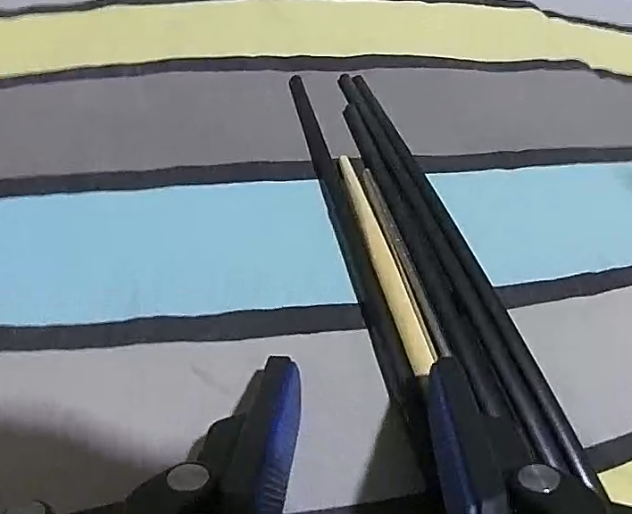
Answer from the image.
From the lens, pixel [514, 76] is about 209 millimetres away.
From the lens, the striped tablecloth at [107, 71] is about 185 millimetres away.
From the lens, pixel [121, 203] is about 154 millimetres away.
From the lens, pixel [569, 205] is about 171 millimetres away.
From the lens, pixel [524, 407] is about 126 millimetres away.
